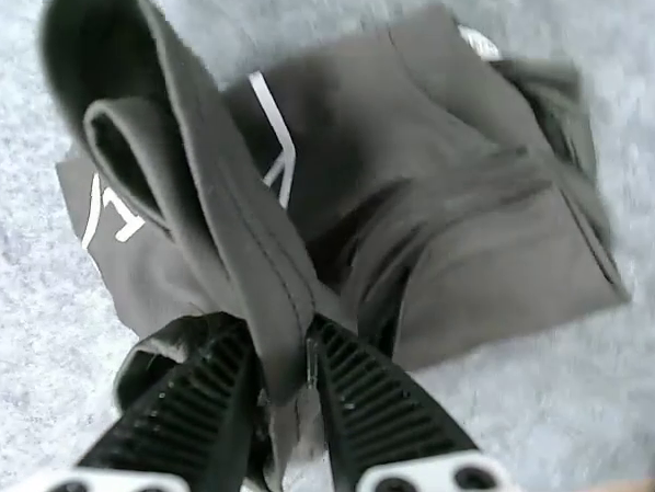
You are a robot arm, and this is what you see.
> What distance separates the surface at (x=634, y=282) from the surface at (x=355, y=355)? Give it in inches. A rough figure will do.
7 inches
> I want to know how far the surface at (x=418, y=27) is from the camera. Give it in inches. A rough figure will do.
8 inches
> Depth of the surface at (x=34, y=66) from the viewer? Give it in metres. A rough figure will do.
0.19 metres
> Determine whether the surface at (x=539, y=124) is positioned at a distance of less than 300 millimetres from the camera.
yes
